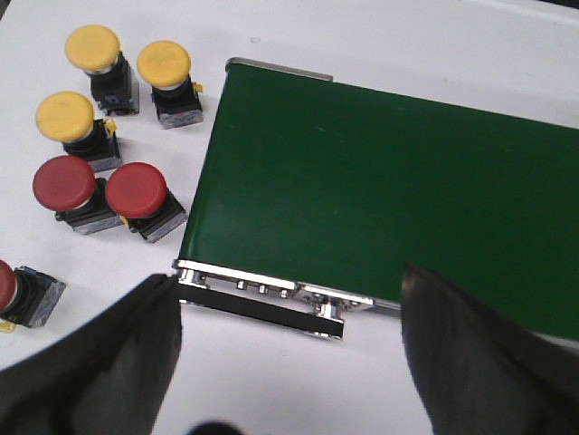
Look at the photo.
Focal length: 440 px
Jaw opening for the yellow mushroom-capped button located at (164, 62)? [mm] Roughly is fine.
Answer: 37 mm
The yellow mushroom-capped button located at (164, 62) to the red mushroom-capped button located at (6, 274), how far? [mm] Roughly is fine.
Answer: 172 mm
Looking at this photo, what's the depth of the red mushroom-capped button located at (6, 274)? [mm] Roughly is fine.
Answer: 271 mm
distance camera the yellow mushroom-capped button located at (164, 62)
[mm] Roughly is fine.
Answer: 322 mm
